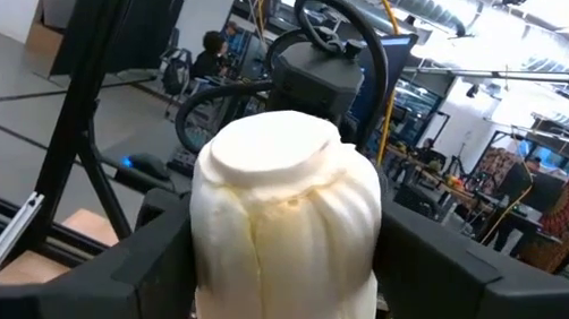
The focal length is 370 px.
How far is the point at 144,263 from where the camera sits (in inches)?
2.51

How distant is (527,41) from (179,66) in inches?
174.72

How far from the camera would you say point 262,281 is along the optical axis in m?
0.09

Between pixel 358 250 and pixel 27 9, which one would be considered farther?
pixel 27 9

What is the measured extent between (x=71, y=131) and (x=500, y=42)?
5349 millimetres

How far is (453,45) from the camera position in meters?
5.19

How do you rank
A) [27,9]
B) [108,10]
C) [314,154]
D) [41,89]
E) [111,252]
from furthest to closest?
[27,9], [41,89], [108,10], [314,154], [111,252]

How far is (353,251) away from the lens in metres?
0.09

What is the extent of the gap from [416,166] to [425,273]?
5.55 metres

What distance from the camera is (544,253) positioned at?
15.305ft

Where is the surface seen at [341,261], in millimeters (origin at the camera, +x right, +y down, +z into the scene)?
(14, 25, 91)

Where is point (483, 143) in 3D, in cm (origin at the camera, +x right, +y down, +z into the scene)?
(276.4, -23.6, 535.5)

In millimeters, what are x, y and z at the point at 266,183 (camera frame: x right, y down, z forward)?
(-4, 6, 87)

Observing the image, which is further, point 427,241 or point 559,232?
point 559,232

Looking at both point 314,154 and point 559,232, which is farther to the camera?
point 559,232

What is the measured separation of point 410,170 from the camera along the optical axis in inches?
211.84

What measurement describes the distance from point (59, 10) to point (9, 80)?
1.53 meters

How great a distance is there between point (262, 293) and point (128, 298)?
0.04 m

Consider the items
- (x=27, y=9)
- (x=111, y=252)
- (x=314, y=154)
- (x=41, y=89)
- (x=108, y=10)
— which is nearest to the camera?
(x=111, y=252)

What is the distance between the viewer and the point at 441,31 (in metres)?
5.13

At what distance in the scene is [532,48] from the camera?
4665mm

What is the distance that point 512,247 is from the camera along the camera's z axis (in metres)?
4.40

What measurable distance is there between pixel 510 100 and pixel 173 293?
20.201ft
